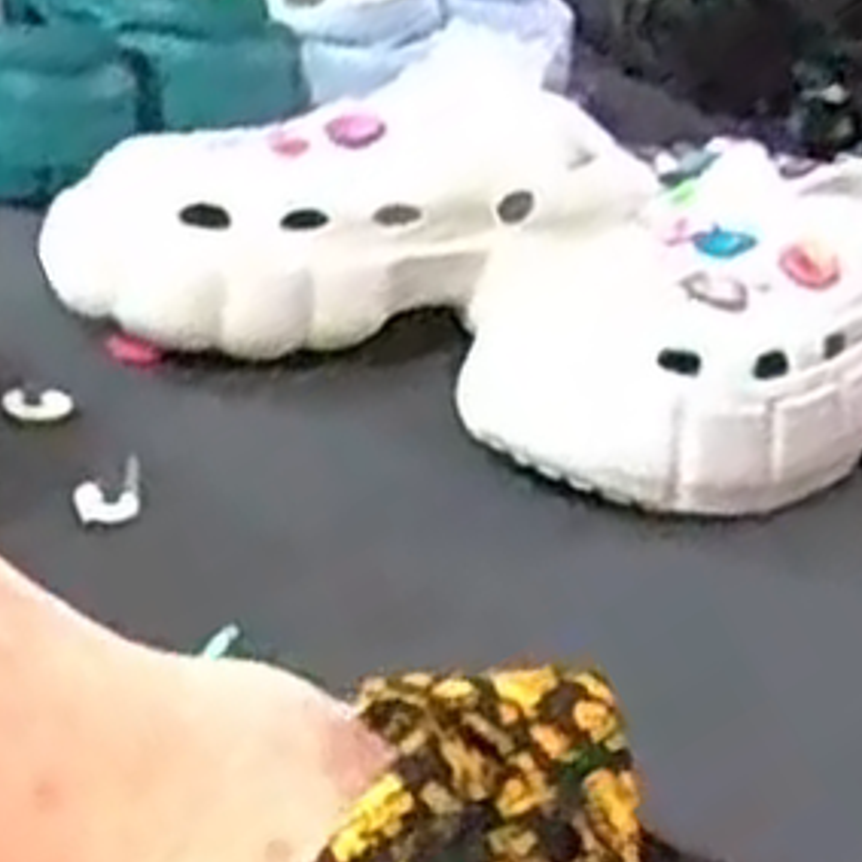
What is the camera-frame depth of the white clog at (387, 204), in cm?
92.0
